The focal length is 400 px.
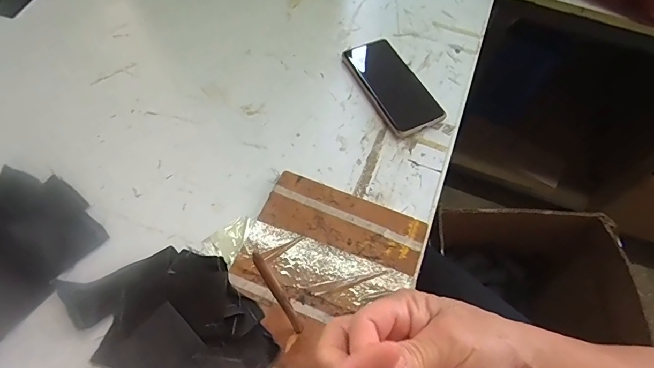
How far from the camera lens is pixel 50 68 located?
1.825ft

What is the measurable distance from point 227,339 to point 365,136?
0.284m

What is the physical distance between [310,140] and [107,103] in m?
0.269

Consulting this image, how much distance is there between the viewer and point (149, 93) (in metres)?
0.537

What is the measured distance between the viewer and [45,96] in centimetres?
53.3

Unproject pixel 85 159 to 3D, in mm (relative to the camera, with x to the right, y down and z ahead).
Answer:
(-286, -29, 491)

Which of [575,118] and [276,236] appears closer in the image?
[276,236]

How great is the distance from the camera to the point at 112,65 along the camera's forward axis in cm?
56.1

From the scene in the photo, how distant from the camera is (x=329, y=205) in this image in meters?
0.454

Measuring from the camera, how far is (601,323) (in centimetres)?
93.0

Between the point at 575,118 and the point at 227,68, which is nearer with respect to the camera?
the point at 227,68

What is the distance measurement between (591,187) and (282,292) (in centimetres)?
99.3

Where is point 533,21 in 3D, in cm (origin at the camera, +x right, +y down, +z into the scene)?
(38.2, -30.1, 71.4)

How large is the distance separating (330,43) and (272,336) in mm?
414

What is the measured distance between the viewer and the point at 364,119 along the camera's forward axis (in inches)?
20.67

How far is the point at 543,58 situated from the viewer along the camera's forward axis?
803 millimetres

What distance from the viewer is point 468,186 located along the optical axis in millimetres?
1282

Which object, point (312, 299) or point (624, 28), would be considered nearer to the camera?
point (312, 299)

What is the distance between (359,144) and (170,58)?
29.6cm

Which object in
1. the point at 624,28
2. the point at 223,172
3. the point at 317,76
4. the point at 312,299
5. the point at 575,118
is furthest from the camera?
the point at 575,118

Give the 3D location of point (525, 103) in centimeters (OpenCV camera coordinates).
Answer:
(48.6, -19.7, 95.6)

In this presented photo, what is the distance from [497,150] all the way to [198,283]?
0.983 m

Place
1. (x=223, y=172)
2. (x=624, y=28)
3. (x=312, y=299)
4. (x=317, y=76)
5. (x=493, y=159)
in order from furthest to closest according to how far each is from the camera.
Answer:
(x=493, y=159) → (x=624, y=28) → (x=317, y=76) → (x=223, y=172) → (x=312, y=299)
